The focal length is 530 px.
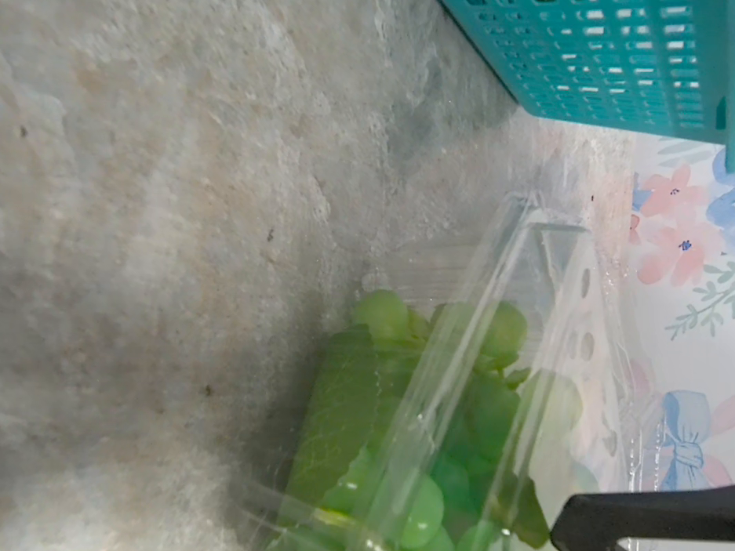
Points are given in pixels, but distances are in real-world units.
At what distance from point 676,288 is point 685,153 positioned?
16.2cm

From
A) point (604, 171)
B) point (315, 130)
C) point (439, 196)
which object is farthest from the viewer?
point (604, 171)

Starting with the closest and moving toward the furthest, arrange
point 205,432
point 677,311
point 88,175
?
point 88,175 → point 205,432 → point 677,311

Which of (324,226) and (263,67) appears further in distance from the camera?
(324,226)

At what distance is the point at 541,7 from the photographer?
0.20m

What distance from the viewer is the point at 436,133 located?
22.5 centimetres

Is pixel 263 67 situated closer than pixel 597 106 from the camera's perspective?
Yes

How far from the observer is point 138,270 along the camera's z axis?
0.12 m

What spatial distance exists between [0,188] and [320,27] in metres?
0.10

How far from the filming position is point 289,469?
157 millimetres

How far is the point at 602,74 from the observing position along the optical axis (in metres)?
0.23

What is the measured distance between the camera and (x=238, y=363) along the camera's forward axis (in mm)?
140

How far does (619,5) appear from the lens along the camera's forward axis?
0.18 meters

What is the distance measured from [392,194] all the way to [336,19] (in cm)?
6.0

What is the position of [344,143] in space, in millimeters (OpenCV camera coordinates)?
(-8, -40, 173)

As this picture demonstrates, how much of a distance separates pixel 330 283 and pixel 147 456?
7.4 cm

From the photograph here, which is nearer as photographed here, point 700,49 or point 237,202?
point 237,202

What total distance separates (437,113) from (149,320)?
0.503ft

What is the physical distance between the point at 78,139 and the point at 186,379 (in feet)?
0.18

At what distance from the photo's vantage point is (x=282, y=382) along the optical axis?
6.06 inches

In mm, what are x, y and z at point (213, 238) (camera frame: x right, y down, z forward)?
(-39, -8, 131)

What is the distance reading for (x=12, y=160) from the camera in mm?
94

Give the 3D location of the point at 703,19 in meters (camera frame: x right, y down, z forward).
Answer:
(0.105, -0.075, 0.168)
